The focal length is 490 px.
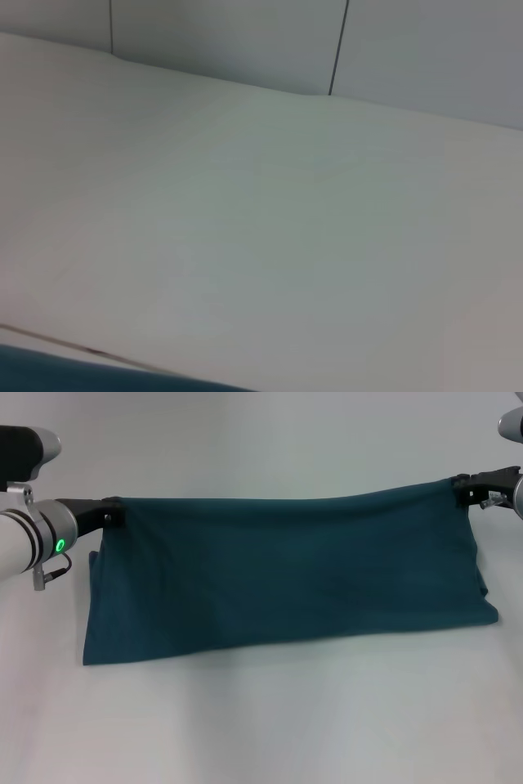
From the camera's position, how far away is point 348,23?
77.4 centimetres

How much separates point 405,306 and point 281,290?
0.102 meters

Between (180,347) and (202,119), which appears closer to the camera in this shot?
(180,347)

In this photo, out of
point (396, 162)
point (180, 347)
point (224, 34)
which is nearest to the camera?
point (180, 347)

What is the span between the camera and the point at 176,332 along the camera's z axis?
1.165ft

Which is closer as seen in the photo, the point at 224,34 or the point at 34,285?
the point at 34,285

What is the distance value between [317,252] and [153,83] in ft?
1.552

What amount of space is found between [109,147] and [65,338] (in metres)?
0.300

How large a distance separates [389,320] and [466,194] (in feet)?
0.886

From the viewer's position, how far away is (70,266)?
1.320 ft

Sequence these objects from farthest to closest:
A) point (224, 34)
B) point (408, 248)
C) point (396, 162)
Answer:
point (224, 34)
point (396, 162)
point (408, 248)

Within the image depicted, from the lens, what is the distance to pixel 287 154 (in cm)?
63.1

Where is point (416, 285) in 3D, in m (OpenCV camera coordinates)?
(0.132, 0.076, 0.435)

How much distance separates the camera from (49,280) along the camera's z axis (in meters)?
0.386

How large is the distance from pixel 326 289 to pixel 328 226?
99mm

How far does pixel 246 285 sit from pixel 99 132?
1.079 feet

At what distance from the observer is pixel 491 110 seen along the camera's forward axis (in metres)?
0.810

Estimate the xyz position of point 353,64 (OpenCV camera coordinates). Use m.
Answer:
(0.143, -0.217, 0.807)

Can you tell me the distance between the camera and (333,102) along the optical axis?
0.825m

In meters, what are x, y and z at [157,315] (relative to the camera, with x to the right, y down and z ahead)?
(-0.080, 0.087, 0.368)

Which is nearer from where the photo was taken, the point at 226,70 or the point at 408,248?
the point at 408,248

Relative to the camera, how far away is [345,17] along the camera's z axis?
0.770 meters

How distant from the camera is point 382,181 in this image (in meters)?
0.599
